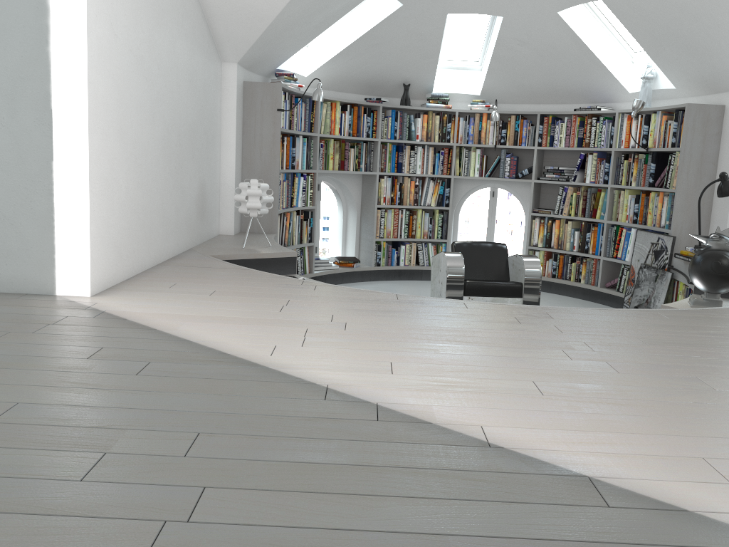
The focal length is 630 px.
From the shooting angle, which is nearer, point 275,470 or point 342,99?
point 275,470

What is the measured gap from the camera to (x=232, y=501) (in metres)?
1.29

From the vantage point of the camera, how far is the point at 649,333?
2.83 metres

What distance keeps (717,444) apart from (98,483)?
5.06 ft

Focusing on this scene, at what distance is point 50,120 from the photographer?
288 centimetres

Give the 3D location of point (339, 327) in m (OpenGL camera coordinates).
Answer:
(-0.11, -0.31, -2.68)

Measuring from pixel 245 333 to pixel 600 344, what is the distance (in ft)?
4.77

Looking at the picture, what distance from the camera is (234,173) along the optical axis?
18.1ft

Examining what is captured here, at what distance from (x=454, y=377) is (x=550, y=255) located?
5.69m

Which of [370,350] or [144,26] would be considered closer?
[370,350]

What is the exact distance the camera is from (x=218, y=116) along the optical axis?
535 cm

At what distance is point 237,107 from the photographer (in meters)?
5.47

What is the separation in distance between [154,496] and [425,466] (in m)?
0.60

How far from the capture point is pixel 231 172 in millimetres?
5509

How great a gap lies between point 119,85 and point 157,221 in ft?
3.11

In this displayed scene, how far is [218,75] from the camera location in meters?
5.26

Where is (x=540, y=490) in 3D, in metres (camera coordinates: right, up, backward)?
(0.39, -0.52, -1.40)

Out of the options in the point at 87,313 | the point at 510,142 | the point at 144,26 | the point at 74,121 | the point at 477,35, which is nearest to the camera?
the point at 87,313

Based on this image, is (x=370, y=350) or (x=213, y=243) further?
(x=213, y=243)

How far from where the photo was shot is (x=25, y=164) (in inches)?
115

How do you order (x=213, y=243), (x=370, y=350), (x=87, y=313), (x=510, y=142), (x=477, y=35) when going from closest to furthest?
(x=370, y=350), (x=87, y=313), (x=213, y=243), (x=510, y=142), (x=477, y=35)

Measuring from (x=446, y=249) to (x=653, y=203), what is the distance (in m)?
2.39

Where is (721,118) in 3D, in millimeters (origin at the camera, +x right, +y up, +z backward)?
(3214, 1224, -5681)
